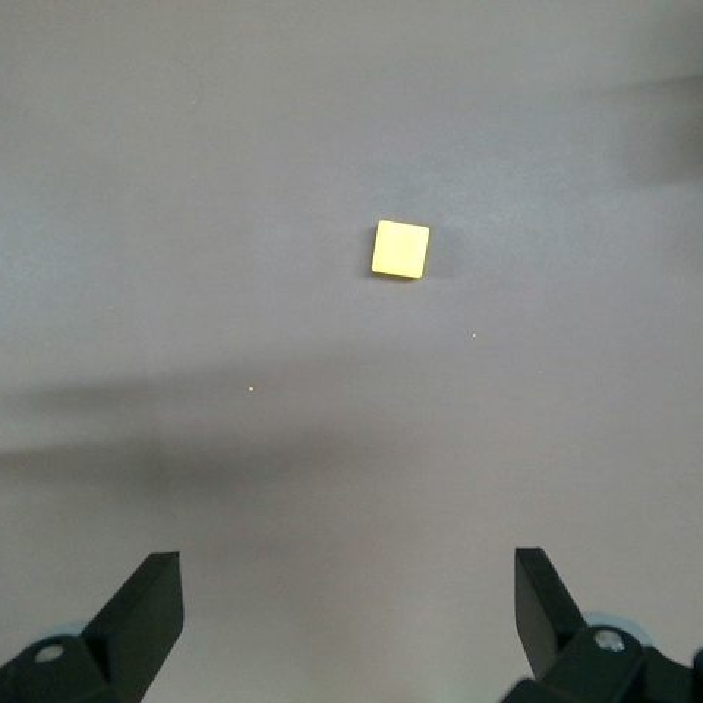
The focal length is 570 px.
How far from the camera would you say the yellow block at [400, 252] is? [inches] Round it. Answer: 21 in
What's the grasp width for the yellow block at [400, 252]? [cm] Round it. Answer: 5 cm
